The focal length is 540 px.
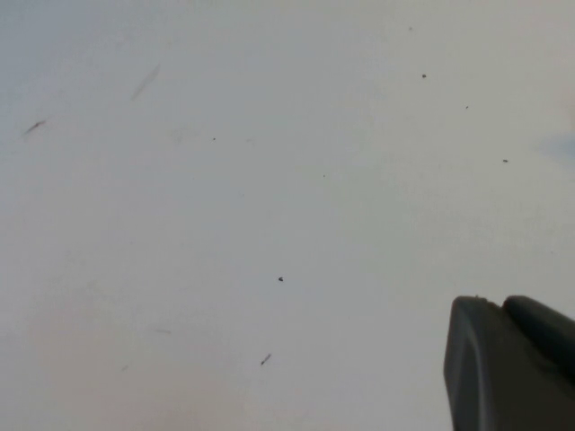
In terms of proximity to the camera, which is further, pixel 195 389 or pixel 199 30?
pixel 199 30

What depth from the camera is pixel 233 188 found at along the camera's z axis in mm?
336

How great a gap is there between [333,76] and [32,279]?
241mm

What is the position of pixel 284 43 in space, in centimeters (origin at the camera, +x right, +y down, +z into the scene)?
(0.0, -14.2, 43.1)

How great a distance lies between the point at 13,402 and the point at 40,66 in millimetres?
298

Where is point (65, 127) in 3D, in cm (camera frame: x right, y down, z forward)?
(-15.8, -6.9, 39.6)

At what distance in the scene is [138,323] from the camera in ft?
0.935

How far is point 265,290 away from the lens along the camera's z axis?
0.285 meters

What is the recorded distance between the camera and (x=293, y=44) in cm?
42.9

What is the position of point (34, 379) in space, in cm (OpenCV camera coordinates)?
(-12.4, 7.8, 27.3)

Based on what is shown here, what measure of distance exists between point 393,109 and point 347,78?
0.160ft

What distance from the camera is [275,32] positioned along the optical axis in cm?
44.3

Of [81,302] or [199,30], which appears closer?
[81,302]

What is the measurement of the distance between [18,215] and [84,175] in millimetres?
48

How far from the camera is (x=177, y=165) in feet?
1.166

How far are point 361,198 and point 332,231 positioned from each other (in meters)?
0.028

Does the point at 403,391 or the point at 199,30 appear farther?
the point at 199,30

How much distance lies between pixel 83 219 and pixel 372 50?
24.0cm

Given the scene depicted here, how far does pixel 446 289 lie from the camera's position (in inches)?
10.54

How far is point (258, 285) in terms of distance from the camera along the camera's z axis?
0.945 ft

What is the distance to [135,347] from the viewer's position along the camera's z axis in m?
0.276
